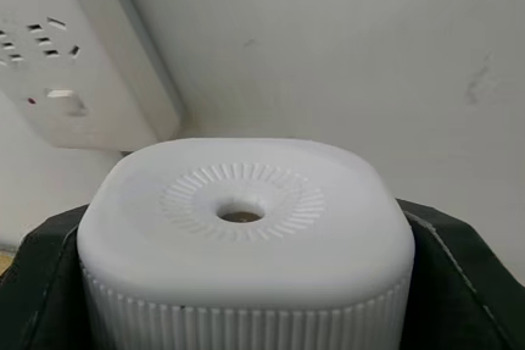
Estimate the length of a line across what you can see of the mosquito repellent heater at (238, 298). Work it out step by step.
Physical size ≈ 4.8 cm
Opposite edges: (88, 298), (406, 298)
Apparent size = 406 − 88 = 318 px
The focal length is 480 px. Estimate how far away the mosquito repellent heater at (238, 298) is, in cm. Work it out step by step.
Depth = focal length × physical size ÷ apparent size = 480 × 4.8 ÷ 318 = 7.2 cm
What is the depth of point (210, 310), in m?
0.064
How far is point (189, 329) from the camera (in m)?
0.065
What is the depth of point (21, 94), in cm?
24.2
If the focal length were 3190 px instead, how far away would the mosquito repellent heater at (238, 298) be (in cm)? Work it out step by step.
Depth = focal length × physical size ÷ apparent size = 3190 × 4.8 ÷ 318 = 48.2 cm
